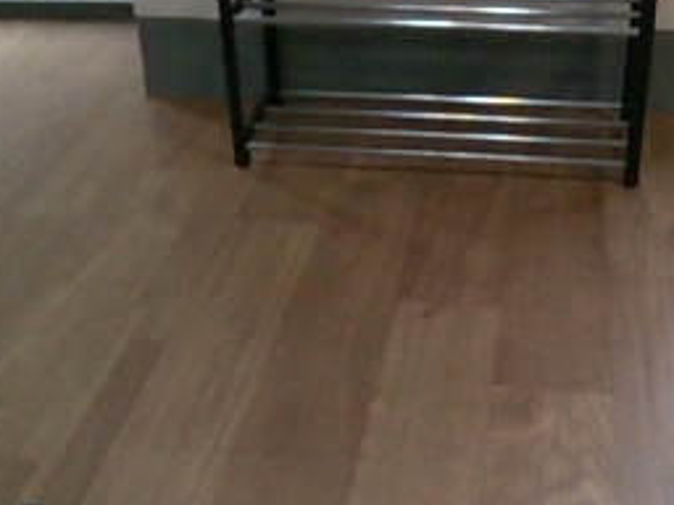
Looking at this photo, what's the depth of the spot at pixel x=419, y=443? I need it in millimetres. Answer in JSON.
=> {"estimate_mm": 868}
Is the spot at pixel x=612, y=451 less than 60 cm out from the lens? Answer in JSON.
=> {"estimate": false}
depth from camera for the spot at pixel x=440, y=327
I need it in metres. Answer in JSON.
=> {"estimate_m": 1.02}
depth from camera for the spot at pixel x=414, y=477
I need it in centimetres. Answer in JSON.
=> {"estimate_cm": 83}
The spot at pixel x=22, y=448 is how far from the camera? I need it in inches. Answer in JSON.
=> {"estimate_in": 35}
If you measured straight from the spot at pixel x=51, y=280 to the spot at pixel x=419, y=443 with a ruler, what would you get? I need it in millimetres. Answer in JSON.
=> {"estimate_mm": 463}
